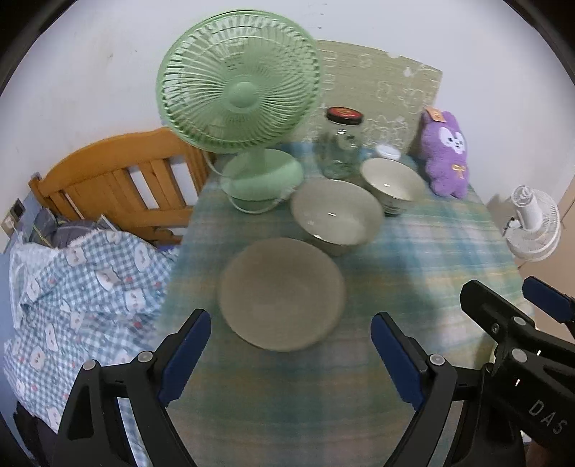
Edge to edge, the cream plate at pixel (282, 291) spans 13 cm.
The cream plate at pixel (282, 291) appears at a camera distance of 24 cm.
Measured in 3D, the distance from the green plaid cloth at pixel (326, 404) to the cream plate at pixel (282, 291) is 14 cm.
